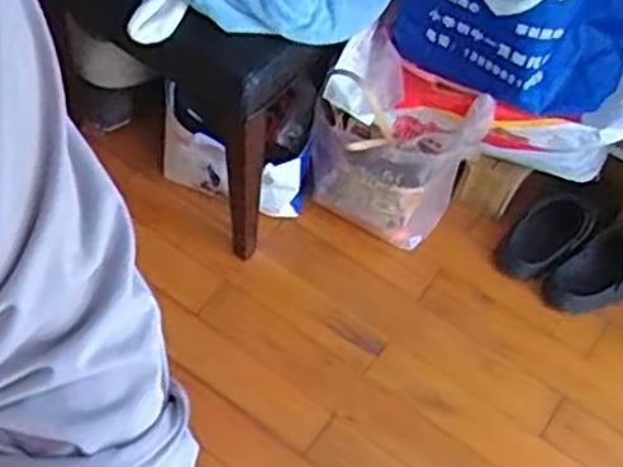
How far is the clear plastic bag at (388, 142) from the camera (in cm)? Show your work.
Opposite edges: (395, 51), (312, 200)
Actual size ≈ 28.9 cm
Size in the image = √((395 − 312)² + (200 − 51)²) = 171 px
Focal length ≈ 810 px
Distance from the camera = focal length × actual size / size in the image = 810 × 28.9 / 171 = 136.9 cm
